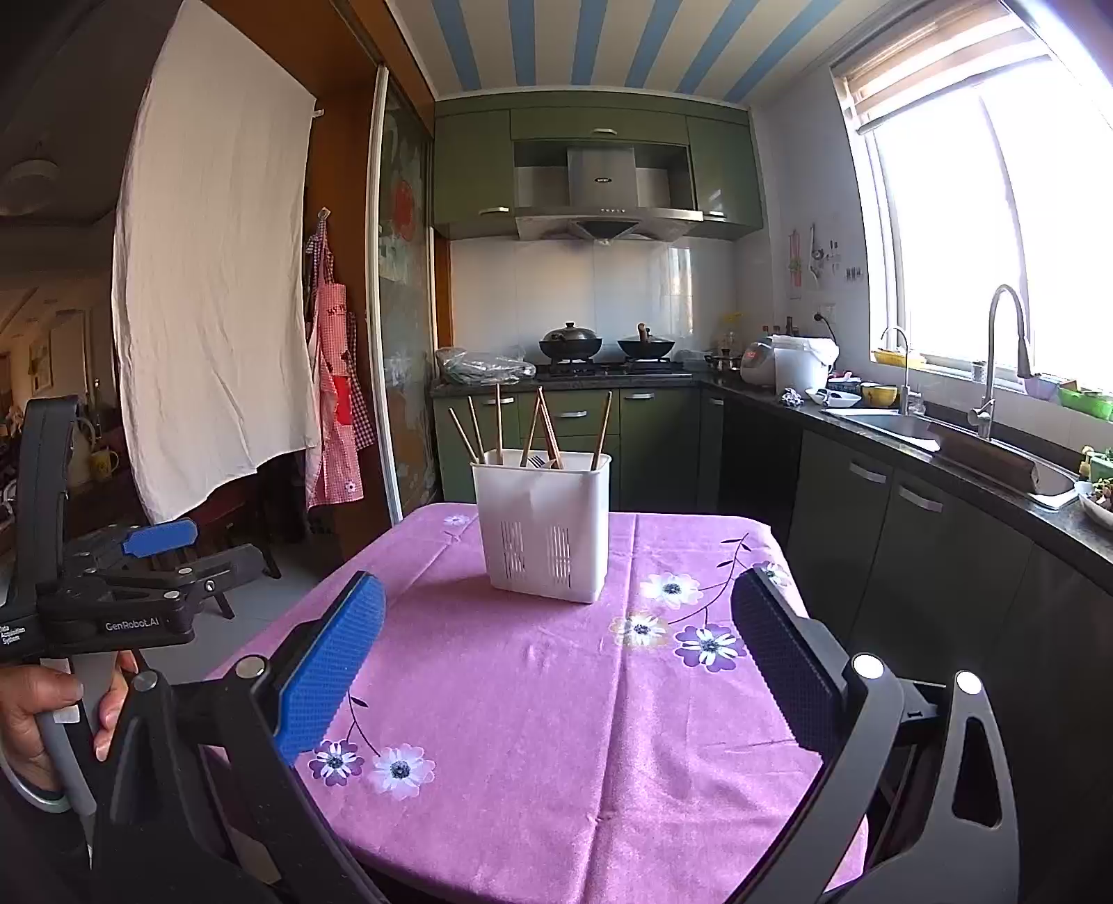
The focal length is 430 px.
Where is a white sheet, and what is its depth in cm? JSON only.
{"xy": [206, 268], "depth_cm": 77.4}
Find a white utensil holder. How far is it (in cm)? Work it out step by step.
Position in the image: (542, 522)
Edge pixels: (480, 524), (608, 527)
Apparent span = √((608 − 480)² + (527 − 524)²) = 128 px
Actual span ≈ 14.3 cm
Depth = focal length × actual span ÷ apparent span = 430 × 14.3 ÷ 128 = 48.0 cm
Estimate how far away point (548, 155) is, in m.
1.954
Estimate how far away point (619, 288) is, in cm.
235.3
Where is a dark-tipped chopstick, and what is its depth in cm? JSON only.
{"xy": [597, 462], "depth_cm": 44.2}
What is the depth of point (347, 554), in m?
1.597
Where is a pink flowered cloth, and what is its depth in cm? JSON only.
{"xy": [515, 748], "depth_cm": 27.4}
